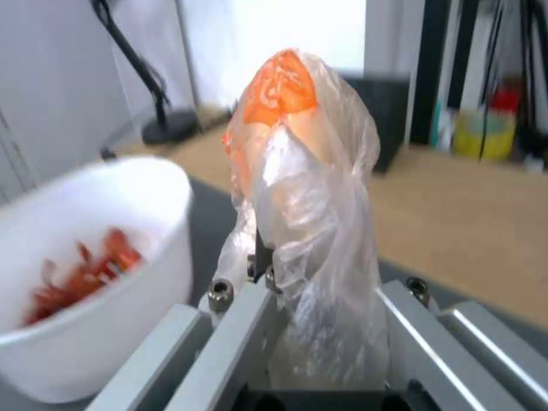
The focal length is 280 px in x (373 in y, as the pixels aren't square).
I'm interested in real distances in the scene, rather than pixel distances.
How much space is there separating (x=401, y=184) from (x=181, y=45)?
671mm

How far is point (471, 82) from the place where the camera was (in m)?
1.393

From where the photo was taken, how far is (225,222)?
0.441m

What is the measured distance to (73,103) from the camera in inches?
36.34

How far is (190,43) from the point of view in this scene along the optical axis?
837 mm

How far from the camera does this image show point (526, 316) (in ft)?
0.894

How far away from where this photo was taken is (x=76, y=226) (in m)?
0.380

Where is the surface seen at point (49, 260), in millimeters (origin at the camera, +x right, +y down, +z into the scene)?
(-282, 52, 355)

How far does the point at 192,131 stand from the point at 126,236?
366 mm

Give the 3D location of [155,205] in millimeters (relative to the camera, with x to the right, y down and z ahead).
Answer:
(-162, 0, 391)

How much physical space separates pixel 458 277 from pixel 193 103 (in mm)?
800

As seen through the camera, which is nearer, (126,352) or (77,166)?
(126,352)

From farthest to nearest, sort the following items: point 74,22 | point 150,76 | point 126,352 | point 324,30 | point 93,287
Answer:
1. point 74,22
2. point 150,76
3. point 324,30
4. point 93,287
5. point 126,352

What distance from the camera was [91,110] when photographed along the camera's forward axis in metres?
0.981

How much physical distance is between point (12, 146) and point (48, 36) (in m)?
0.270

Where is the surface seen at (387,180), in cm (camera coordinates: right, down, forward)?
(18.9, -3.1, 47.1)

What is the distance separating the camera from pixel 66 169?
91.8cm

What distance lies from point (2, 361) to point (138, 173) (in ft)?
0.705

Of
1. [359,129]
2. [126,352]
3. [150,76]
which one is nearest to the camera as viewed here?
[359,129]

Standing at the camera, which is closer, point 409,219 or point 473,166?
point 409,219

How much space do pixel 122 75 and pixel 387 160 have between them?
0.997m

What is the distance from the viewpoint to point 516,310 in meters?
0.278

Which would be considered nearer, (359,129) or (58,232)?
(359,129)
